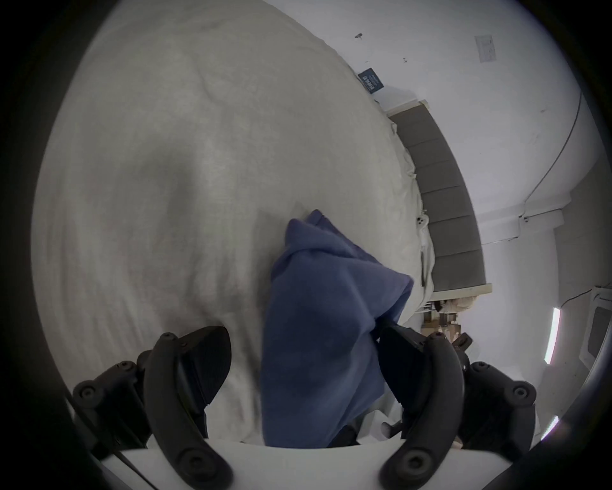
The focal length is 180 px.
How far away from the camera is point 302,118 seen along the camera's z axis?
180 millimetres

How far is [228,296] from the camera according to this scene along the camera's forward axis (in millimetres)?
97

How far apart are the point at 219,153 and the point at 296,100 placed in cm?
14.9

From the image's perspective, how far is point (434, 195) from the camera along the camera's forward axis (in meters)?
0.723

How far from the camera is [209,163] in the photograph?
3.79 inches

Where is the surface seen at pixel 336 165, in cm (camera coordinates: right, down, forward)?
(4.0, -10.5, 22.0)

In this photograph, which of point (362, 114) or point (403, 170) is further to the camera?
point (403, 170)

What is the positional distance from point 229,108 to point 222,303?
0.144 m

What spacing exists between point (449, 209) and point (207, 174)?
3.090 feet

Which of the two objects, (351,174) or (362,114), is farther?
(362,114)

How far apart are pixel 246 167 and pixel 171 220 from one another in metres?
0.064

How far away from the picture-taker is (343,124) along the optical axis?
27.0 cm

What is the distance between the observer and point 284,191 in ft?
0.471

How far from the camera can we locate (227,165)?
0.106m

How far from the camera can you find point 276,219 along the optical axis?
0.438 ft

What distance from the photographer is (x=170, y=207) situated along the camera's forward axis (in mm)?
78

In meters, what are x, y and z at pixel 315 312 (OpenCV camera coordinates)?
(0.005, 0.036, 0.093)

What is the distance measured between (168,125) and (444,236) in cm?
94.2

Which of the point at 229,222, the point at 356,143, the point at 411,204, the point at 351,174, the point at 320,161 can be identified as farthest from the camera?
the point at 411,204

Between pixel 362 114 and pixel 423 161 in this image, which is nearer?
pixel 362 114

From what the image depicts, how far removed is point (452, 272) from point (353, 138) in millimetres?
739

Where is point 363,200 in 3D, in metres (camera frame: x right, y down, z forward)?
(0.090, -0.070, 0.269)

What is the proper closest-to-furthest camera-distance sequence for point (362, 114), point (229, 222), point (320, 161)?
point (229, 222) < point (320, 161) < point (362, 114)
